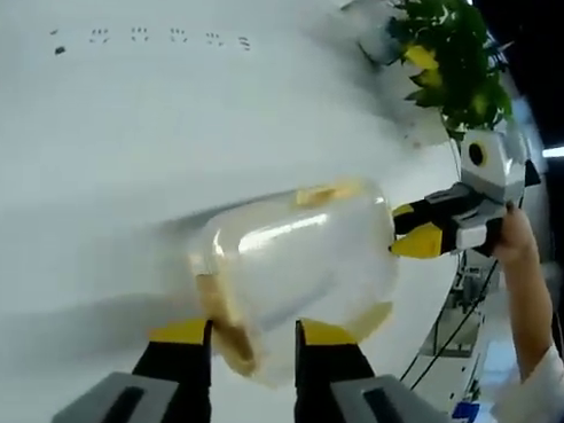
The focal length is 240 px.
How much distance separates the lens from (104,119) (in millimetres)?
140

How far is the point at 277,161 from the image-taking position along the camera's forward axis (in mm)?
239

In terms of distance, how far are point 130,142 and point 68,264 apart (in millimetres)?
102

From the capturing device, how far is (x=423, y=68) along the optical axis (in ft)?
1.02

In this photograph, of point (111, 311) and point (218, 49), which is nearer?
point (111, 311)

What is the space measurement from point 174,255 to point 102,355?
9.9 cm

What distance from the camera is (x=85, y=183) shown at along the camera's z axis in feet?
0.42

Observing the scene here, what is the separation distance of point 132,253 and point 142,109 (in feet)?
0.38

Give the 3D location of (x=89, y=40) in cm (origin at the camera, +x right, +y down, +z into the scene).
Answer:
(-17.4, -16.3, 12.8)

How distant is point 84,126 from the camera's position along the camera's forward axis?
129mm

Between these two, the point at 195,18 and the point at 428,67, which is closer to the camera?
the point at 195,18

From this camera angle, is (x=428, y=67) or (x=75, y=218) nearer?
(x=75, y=218)

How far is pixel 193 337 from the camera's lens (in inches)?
3.40

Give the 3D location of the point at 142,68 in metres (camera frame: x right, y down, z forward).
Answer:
(-0.121, -0.130, 0.163)

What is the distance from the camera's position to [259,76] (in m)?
0.25

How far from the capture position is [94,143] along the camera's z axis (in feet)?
0.44

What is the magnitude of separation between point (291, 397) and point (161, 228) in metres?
0.22
